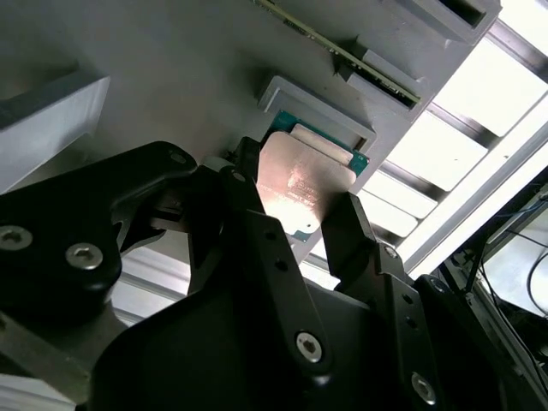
Query: Estimate how far from the lens point x=132, y=318 is. Roughly is fine.
Result: 266 millimetres
Query: How far into the scene is point x=189, y=333, counting from the camera? Roughly is fine.
Result: 63 millimetres
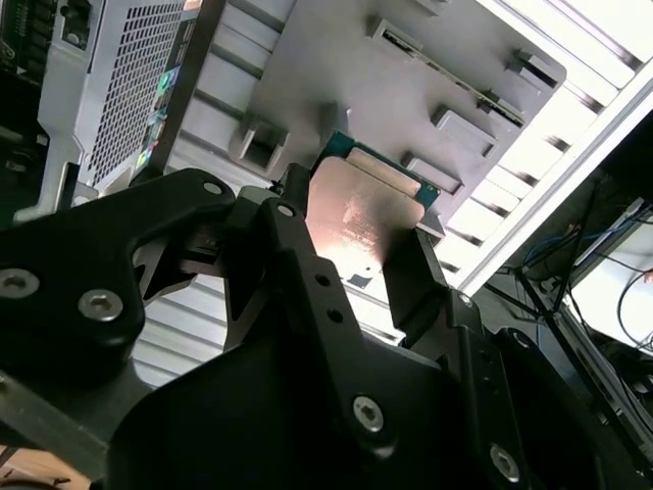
Query: Estimate how far from the lens point x=622, y=96 is. Roughly is fine.
Result: 342 millimetres
Query: How far into the scene is point x=487, y=230, counting from the camera? Roughly is fine.
Result: 415 millimetres
